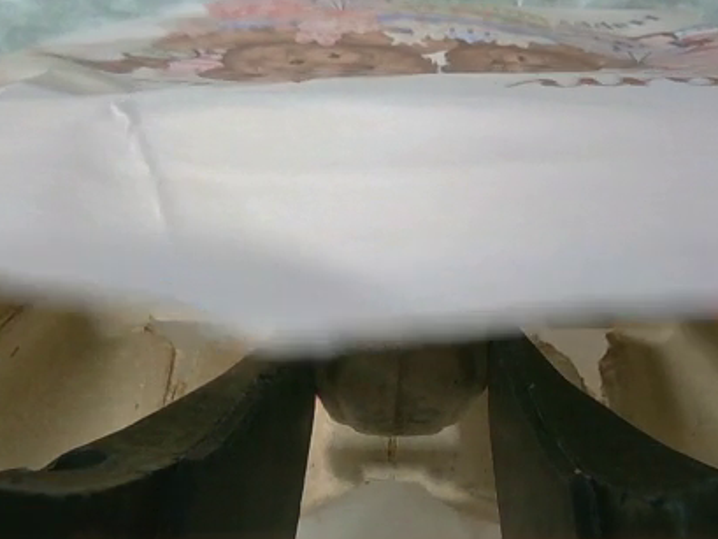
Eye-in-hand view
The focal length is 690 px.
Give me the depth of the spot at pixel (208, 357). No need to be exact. About 18 cm.
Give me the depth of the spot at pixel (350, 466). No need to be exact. About 15 cm.
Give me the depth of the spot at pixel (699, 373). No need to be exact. About 15 cm.
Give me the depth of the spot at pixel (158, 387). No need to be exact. About 18 cm.
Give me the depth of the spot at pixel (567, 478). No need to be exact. About 7 cm.
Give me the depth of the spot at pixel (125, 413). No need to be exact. About 17 cm.
